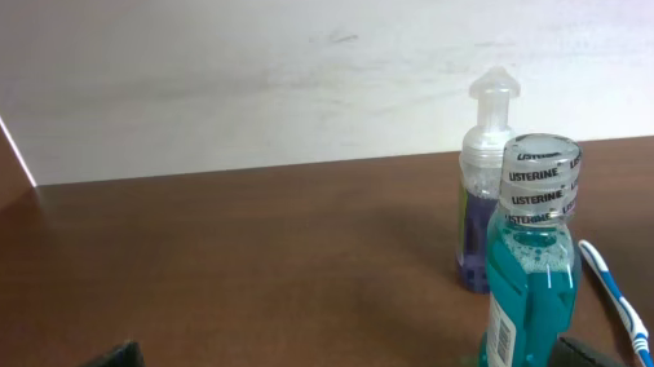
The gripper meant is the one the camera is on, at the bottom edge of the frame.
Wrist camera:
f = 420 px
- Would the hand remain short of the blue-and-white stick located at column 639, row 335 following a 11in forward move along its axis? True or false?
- False.
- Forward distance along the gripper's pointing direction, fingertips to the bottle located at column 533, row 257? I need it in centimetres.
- Approx. 8.6cm.
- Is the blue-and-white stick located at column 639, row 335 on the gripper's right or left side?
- Right.
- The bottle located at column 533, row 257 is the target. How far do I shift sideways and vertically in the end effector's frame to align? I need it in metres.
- 0.081m to the right / 0.026m down.
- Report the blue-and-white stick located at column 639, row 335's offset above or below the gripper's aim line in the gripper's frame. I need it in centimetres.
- 13.0cm down.
